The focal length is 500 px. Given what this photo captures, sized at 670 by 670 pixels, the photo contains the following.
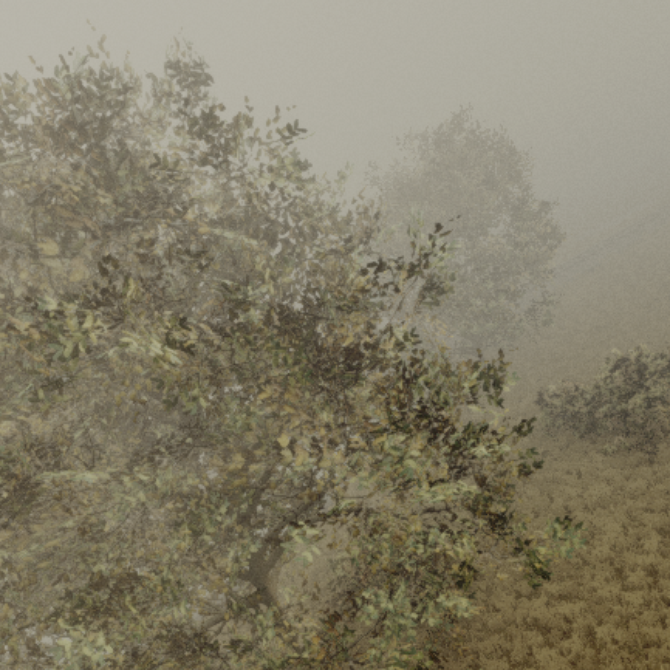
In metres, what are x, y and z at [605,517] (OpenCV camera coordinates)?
(8.44, 5.74, 14.69)

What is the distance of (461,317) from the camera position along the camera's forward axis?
2427cm

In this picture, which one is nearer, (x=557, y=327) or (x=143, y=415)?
(x=143, y=415)

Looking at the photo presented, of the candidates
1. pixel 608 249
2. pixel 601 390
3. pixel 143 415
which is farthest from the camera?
pixel 608 249

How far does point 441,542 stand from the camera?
9451mm

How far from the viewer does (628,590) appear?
12.2 meters

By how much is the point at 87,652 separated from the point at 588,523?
1439 centimetres

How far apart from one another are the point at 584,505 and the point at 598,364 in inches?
445

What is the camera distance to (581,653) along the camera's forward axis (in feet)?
36.3

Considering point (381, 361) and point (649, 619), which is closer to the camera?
point (381, 361)

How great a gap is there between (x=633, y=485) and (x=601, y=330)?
52.0 feet

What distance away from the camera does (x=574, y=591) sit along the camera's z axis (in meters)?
12.7

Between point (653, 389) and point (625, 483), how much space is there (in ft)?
11.1

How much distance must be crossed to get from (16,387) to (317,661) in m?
6.71

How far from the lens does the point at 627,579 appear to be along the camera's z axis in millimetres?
12223

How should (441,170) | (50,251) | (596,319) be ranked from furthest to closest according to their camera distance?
(596,319)
(441,170)
(50,251)

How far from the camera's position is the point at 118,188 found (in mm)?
7022

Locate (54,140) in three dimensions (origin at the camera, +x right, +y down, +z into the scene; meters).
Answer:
(-3.60, -2.45, 6.79)

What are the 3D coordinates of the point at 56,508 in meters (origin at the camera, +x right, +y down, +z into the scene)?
(-3.92, 2.47, 6.80)

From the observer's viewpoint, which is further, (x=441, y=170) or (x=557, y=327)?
(x=557, y=327)

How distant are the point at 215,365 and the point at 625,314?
30013 mm

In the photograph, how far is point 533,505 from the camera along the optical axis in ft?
54.5

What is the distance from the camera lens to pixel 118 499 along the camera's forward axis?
805 centimetres
